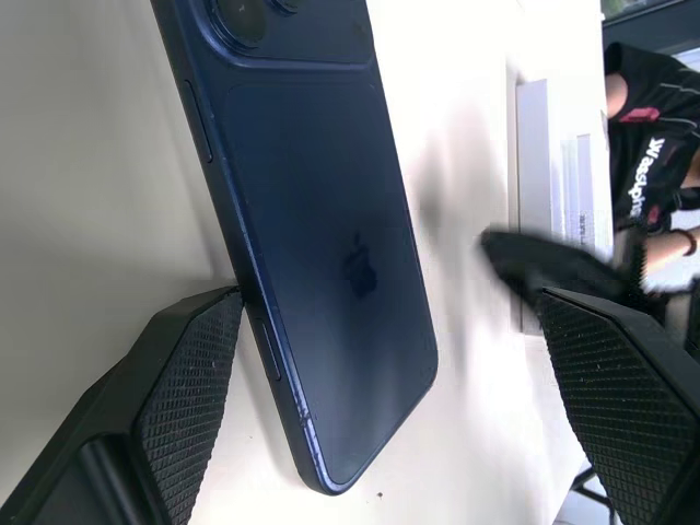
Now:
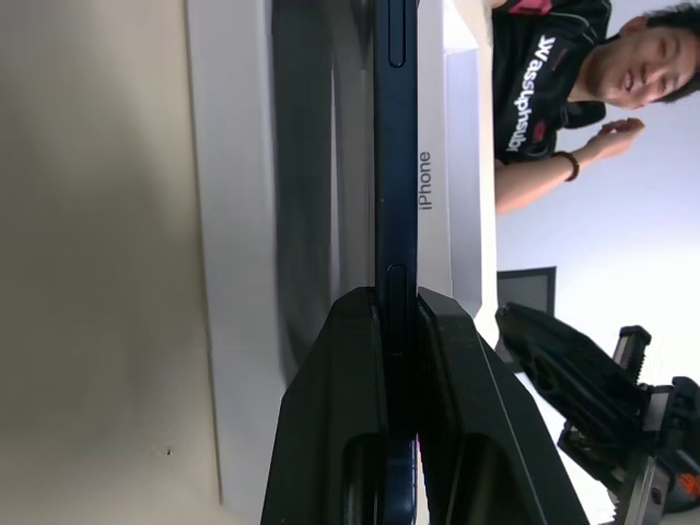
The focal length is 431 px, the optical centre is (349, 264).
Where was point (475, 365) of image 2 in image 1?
on the gripper
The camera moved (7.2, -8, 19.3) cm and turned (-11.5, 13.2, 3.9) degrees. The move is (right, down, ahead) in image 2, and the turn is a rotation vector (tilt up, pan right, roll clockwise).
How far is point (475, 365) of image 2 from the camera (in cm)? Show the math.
In image 1: it moves with the camera, so can't triangulate
Depth by eye ≈ 6.6 cm
